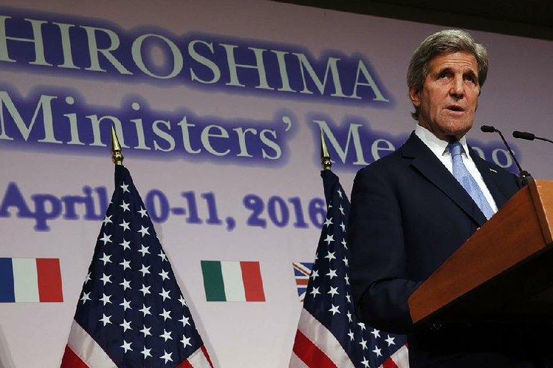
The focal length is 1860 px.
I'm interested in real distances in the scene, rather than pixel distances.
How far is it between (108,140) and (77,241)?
2.30 ft

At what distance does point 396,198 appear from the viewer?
4004 millimetres

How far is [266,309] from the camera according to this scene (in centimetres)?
845

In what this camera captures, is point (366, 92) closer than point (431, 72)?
No

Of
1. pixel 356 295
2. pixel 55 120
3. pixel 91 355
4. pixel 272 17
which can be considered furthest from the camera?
pixel 272 17

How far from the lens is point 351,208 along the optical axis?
415 centimetres

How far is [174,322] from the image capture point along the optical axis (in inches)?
292

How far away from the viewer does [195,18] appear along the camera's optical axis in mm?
9617

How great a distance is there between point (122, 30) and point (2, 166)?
1403mm

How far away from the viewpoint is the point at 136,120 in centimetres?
874

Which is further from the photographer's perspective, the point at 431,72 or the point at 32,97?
the point at 32,97

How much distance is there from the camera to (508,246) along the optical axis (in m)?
2.83

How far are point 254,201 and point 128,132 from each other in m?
0.70

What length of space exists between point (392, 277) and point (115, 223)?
4.10 metres

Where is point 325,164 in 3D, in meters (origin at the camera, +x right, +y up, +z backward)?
(0.23, 0.09, -8.79)

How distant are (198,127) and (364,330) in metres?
1.54

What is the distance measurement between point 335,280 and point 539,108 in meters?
3.16

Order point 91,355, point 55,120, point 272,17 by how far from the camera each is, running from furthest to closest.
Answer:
point 272,17
point 55,120
point 91,355

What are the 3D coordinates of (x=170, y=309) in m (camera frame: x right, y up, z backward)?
(-0.42, -0.50, -7.47)

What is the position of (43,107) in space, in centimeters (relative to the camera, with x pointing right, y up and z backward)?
(-105, 35, -843)

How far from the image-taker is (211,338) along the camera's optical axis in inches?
321

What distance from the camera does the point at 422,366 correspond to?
3.64m

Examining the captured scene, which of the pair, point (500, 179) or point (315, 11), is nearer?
point (500, 179)
